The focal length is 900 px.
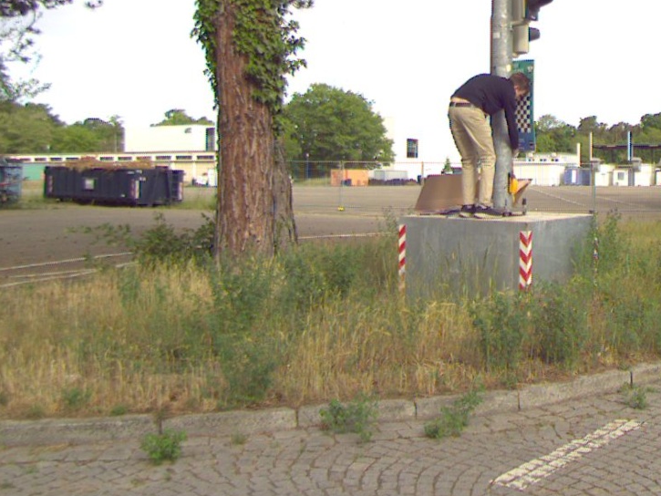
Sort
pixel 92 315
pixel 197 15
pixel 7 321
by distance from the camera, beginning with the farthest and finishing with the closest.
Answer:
pixel 197 15 → pixel 7 321 → pixel 92 315

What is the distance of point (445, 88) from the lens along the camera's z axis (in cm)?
793

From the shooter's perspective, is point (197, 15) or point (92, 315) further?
point (197, 15)

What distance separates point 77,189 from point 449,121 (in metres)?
35.1

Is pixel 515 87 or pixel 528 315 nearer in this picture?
pixel 528 315

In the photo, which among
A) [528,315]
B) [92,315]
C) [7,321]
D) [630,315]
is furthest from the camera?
[7,321]

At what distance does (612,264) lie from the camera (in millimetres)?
9826

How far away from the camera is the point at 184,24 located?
993 centimetres

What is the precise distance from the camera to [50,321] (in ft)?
26.1

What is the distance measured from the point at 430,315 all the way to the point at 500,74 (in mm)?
2391

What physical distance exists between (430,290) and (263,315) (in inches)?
53.1

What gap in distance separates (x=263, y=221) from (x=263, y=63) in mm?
1694

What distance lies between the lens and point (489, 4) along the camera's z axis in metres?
8.41

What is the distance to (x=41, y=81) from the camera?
29608 mm

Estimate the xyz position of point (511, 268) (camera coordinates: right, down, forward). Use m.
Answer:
(1.60, 0.18, 7.78)

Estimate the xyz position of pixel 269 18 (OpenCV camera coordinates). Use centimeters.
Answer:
(-65, -245, 1009)

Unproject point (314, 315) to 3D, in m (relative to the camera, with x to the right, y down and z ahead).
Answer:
(-0.12, 0.57, 8.20)

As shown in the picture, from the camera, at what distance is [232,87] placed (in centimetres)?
997

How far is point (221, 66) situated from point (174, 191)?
99.2 feet

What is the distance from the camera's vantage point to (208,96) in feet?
33.6

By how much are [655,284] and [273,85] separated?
15.5 ft

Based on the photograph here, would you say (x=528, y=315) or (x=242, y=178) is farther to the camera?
(x=242, y=178)

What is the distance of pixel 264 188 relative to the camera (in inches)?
408
